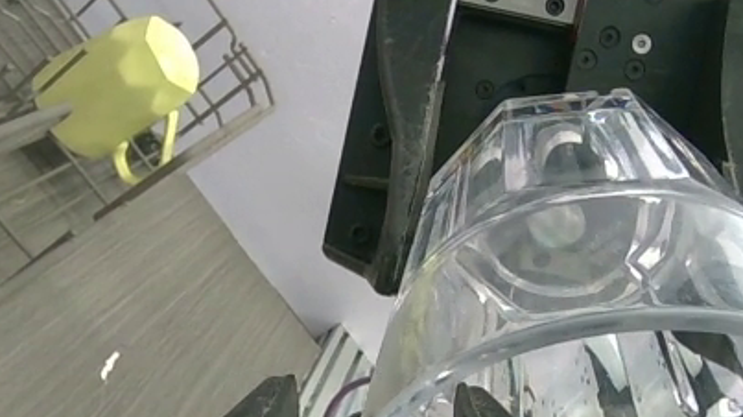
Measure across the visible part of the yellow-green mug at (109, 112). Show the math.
Actual span ≈ 12.6 cm
Endpoints: (58, 140), (197, 65)
Span in pixels = sqrt((197 - 58)^2 + (140 - 65)^2) = 158 px
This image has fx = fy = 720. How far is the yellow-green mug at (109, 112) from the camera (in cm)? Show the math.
Depth = focal length * actual span / span in pixels = 720 * 12.6 / 158 = 57.4 cm
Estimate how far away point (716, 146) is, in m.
0.19
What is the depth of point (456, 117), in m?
0.22
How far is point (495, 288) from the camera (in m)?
0.12
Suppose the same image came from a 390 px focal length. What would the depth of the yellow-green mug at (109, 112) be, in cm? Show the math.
Depth = focal length * actual span / span in pixels = 390 * 12.6 / 158 = 31.1 cm
